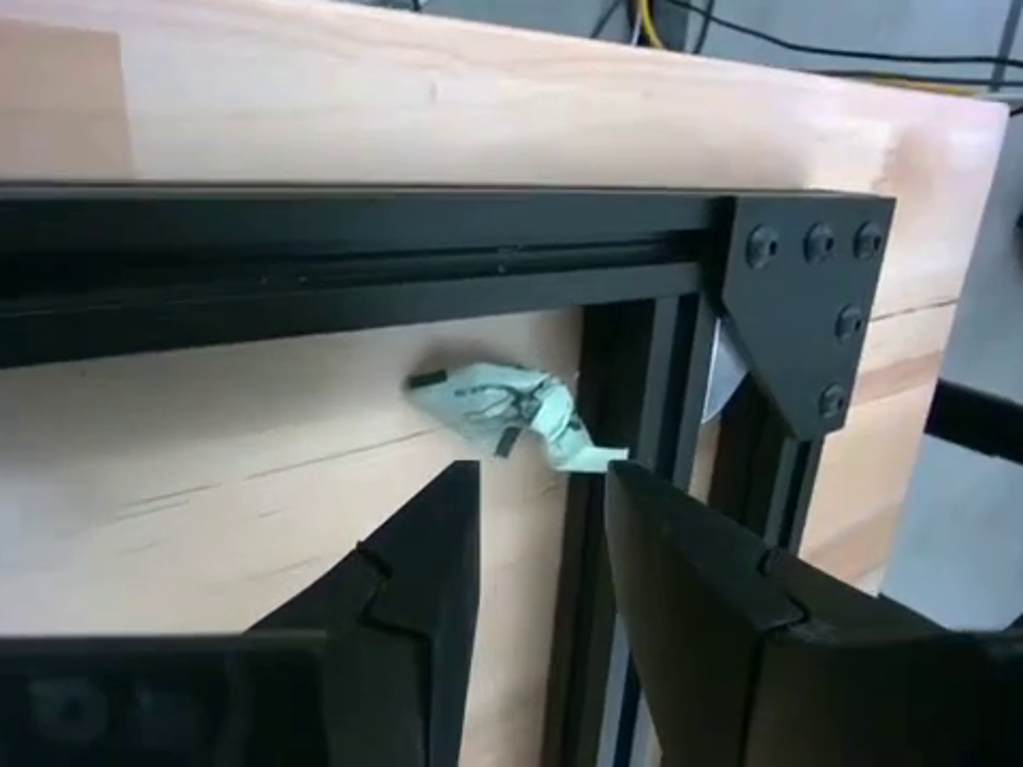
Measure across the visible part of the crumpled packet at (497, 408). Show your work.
Physical size ≈ 3.9 cm
Edge pixels: (403, 388), (587, 428)
Apparent size = √((587 − 403)² + (428 − 388)²) = 188 px
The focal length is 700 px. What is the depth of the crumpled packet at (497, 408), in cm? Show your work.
Distance = focal length × physical size / apparent size = 700 × 3.9 / 188 = 14.5 cm
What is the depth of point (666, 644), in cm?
8.3
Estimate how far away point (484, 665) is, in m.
0.17
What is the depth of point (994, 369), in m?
2.17
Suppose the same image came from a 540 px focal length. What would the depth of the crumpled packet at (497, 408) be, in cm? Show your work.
Distance = focal length × physical size / apparent size = 540 × 3.9 / 188 = 11.2 cm
